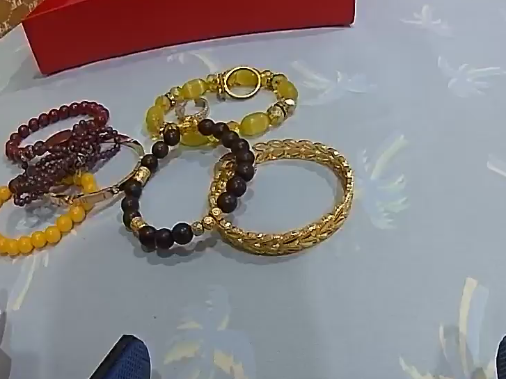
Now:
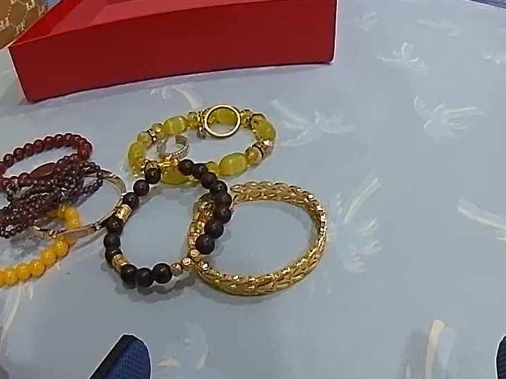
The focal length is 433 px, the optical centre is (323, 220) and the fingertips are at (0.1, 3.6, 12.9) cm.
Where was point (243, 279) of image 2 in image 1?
[267, 238]
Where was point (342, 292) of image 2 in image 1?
[371, 249]
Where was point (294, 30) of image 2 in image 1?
out of view
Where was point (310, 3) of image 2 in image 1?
out of view
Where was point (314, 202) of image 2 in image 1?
[340, 159]
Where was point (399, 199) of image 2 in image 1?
[426, 157]
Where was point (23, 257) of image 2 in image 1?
[38, 225]
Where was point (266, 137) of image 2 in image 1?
[288, 96]
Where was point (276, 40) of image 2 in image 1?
[295, 3]
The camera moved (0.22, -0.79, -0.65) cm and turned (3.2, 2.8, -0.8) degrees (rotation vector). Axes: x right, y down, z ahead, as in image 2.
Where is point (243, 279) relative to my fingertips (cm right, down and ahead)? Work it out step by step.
In image 1: (267, 238)
Lens distortion: too large to triangulate
Depth by eye ~ 15.8 cm
Right of the camera = (x - centre x) * depth / focal length = (243 - 323) * 15.8 / 433 = -2.9 cm
Down from the camera = (y - centre y) * depth / focal length = (279 - 220) * 15.8 / 433 = 2.2 cm
Offset = (right, down, depth) - fingertips = (-2.9, 2.2, 15.8) - (0.1, 3.6, 12.9) = (-3.0, -1.4, 2.9) cm
If I closed now, would that point be between the fingertips? no
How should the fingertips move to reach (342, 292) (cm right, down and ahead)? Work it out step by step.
In image 1: (371, 249)
Lens distortion: small
Without the rotation = (371, 249) rotated by (-3.2, -2.8, 0.8) degrees = (349, 274)
Shift in y = 274 - 292 = -18 px
Pixels from centre = 274 - 220 = 54 px
Depth = (focal length * move down - pixels from centre * move ahead) / shift = (433 * (-0.79) - 54 * (-0.65)) / (-18) = (-342.07 - (-35.1)) / (-18) = -306.97 / (-18) = 17.1 cm
Right of the camera = (x - centre x) * depth / focal length = (342 - 323) * 17.1 / 433 = 0.8 cm
Down from the camera = (y - centre y) * depth / focal length = (292 - 220) * 17.1 / 433 = 2.8 cm
Offset = (right, down, depth) - fingertips = (0.8, 2.8, 17.1) - (0.1, 3.6, 12.9) = (0.7, -0.8, 4.2) cm
If I closed now, would that point be between the fingertips? no
